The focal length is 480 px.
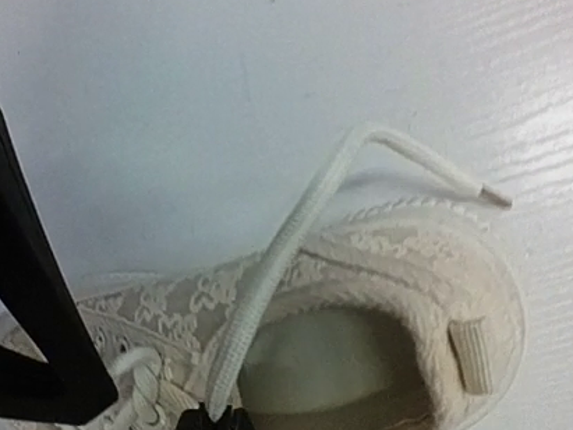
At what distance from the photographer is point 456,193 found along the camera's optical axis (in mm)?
168

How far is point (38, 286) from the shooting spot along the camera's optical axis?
7.6cm

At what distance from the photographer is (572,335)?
15.2 centimetres

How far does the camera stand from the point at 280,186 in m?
0.19

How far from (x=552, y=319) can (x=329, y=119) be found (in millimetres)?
115

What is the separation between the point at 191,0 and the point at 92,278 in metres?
0.15

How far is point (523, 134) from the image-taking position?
0.16m

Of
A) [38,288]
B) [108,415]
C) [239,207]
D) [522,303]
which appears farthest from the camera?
[239,207]

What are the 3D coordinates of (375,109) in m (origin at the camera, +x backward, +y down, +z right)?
(-0.178, -0.040, 0.035)

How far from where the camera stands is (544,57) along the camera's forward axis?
0.508 feet

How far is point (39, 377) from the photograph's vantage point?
9.9 centimetres

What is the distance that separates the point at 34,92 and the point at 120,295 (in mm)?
161

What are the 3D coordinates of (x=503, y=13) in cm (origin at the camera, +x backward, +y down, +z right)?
(-15.9, -7.5, 8.6)

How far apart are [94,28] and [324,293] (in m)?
0.20

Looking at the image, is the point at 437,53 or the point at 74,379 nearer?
the point at 74,379

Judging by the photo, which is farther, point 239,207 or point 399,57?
point 239,207

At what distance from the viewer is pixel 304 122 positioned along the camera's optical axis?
0.615 feet

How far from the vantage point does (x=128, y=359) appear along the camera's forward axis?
13.0 centimetres

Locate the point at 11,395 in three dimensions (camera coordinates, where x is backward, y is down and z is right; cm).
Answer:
(-8.8, 4.2, -6.0)

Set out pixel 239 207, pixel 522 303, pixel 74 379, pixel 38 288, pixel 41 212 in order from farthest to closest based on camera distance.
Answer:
pixel 41 212 > pixel 239 207 > pixel 522 303 > pixel 74 379 > pixel 38 288

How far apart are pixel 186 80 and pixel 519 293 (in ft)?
0.54

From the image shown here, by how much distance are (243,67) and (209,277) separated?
10.2cm

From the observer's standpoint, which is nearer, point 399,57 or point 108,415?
point 108,415
